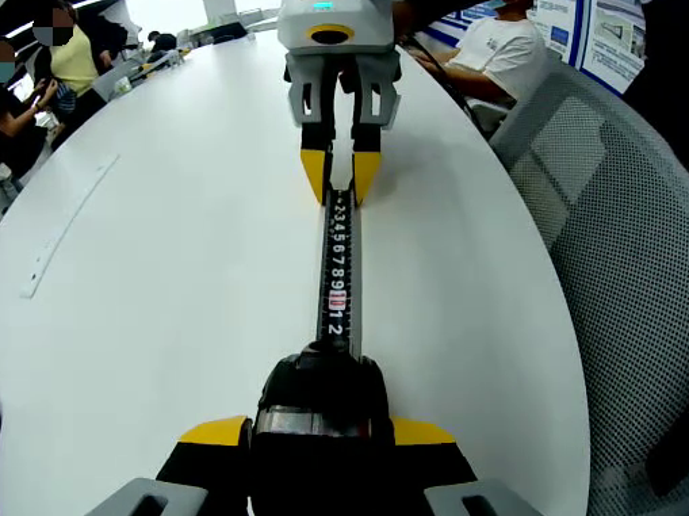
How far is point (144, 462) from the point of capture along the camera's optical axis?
0.381 ft

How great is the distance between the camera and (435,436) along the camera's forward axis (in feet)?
0.267

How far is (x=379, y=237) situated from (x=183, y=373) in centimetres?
17.6

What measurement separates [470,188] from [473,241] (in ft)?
0.236

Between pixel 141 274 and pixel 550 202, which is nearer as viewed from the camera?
pixel 141 274

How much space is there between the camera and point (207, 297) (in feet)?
0.638

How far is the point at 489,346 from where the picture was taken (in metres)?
0.167

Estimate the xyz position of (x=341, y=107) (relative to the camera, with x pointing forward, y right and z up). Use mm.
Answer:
(381, -1, 222)

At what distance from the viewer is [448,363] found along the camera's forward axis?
161 millimetres

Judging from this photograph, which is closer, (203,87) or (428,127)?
(428,127)

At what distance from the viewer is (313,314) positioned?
0.185 m

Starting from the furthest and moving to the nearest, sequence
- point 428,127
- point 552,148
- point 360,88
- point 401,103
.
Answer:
point 401,103
point 428,127
point 552,148
point 360,88

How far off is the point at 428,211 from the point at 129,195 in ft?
1.168

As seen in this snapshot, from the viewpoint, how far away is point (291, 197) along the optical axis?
0.258 m

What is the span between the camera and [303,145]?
8.64 inches

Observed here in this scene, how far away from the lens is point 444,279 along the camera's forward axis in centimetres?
19.9

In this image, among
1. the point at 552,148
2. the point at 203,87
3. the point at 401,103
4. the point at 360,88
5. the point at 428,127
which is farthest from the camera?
the point at 203,87

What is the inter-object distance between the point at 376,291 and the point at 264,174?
0.583ft

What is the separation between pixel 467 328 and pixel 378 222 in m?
0.109

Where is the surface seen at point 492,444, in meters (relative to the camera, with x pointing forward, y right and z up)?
(0.128, 0.092, -0.108)

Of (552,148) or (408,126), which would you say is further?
(408,126)

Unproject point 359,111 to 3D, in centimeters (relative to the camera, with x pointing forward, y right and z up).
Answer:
(20.2, 1.3, 11.4)

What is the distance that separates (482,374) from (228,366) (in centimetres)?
16.4
